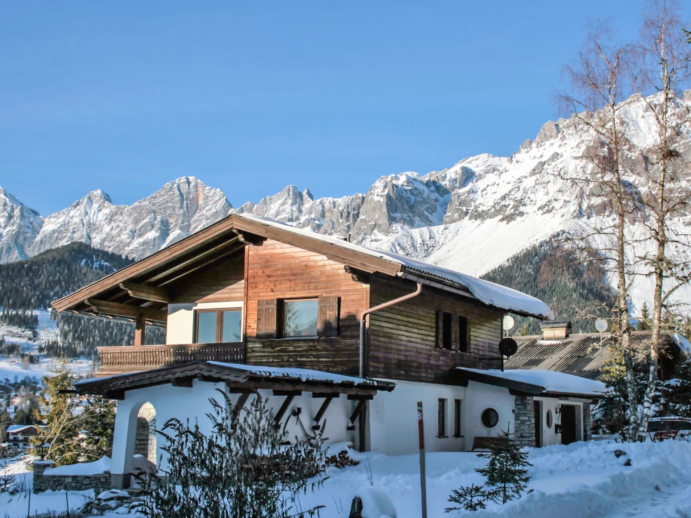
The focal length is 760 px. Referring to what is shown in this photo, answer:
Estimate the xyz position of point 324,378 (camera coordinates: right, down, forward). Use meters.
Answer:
(-0.46, 2.59, 16.66)

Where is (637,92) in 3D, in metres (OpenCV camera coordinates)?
(7.96, -4.53, 20.77)

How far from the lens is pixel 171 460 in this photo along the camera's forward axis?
897cm

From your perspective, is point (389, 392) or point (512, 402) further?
point (512, 402)

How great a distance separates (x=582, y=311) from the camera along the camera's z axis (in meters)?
21.4

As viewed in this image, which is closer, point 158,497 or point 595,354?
point 158,497

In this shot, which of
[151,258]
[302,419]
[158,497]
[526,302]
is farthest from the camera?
[526,302]

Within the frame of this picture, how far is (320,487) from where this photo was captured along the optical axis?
13.4 meters

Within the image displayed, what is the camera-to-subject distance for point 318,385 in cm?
1637

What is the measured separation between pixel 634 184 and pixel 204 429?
1363 cm

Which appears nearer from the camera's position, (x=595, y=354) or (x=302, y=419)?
(x=302, y=419)

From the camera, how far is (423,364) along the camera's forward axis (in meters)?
21.6

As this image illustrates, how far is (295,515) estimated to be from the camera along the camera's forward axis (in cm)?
946

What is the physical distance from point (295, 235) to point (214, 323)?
168 inches

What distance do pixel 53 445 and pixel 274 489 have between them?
26803mm

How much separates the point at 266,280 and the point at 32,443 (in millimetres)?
24064

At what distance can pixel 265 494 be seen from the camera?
8.64 metres

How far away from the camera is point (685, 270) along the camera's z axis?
75.0 feet

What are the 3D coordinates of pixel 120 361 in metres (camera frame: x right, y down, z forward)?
(-6.39, 2.92, 21.73)

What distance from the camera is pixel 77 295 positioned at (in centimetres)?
2178

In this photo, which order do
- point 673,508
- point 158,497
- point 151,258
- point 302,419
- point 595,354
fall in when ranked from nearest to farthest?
point 158,497, point 673,508, point 302,419, point 151,258, point 595,354

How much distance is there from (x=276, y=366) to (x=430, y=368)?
4.95 m

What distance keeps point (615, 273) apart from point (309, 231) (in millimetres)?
8938
